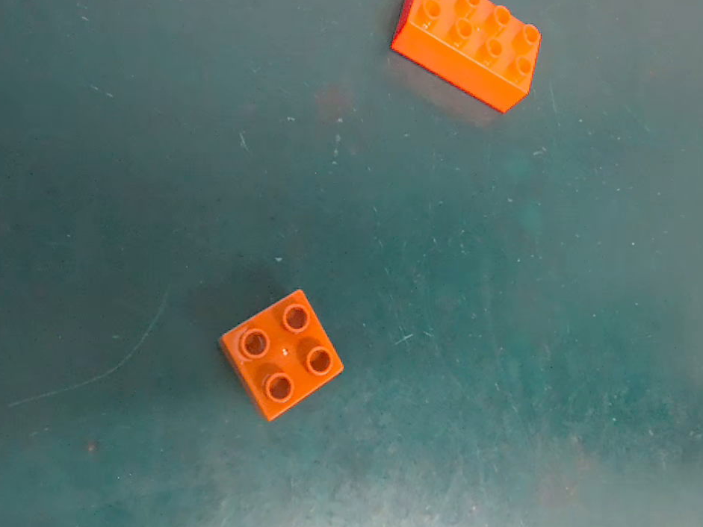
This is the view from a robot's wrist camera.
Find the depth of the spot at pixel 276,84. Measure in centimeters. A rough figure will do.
The distance from the camera to the spot at pixel 276,84 is 21 cm.
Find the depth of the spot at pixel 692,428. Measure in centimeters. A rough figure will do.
The distance from the camera to the spot at pixel 692,428 is 24 cm.
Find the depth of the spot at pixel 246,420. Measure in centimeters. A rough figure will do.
The distance from the camera to the spot at pixel 246,420 is 18 cm.
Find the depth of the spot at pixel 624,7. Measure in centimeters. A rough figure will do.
The distance from the camera to the spot at pixel 624,7 is 28 cm.
